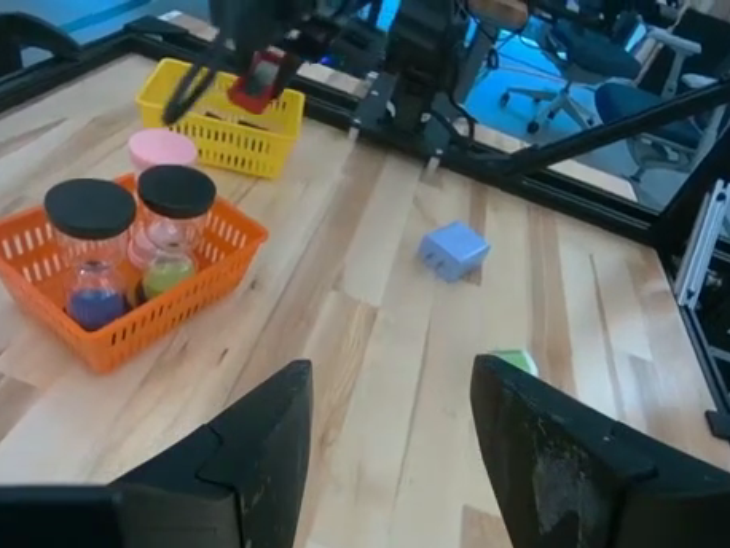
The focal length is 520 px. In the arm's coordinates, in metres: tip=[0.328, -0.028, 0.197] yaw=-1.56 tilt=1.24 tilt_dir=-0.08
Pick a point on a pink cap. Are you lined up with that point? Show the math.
Pink cap: at (164, 150)
Where the gripper would land if lowered straight down: below the image
Error right in the image: about -0.113 m
Error up in the image: about 0.248 m
Image right, in the arm's axes = (cos(yaw), sin(yaw)) = (cos(-1.56), sin(-1.56)) = (0.011, -1.000)
Image up, in the arm's axes = (-sin(yaw), cos(yaw)) = (1.000, 0.011)
Move = error right * image right + error up * image up = -0.113 * (0.011, -1.000) + 0.248 * (1.000, 0.011) = (0.247, 0.116) m
Target = tip + move = (0.328, -0.028) + (0.247, 0.116) = (0.575, 0.088) m
Length of the move = sqrt(0.247^2 + 0.116^2) = 0.273 m
Lined up (within 0.02 m)? 0.273 >= 0.02, so no
